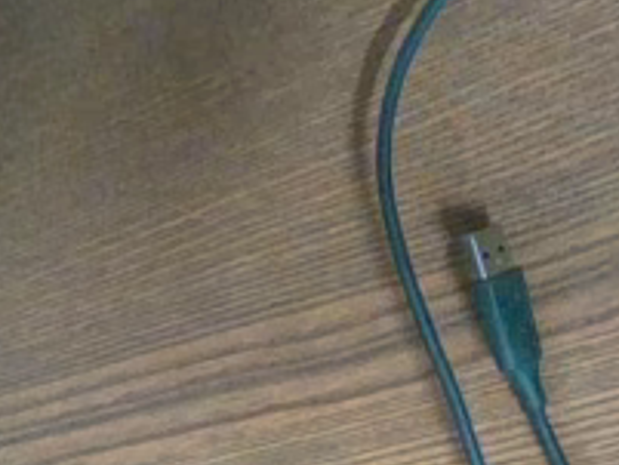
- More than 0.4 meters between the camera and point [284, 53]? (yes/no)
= no
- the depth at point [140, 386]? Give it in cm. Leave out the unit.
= 32.3
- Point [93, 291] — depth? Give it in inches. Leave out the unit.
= 13.0
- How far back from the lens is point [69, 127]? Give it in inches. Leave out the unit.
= 13.2
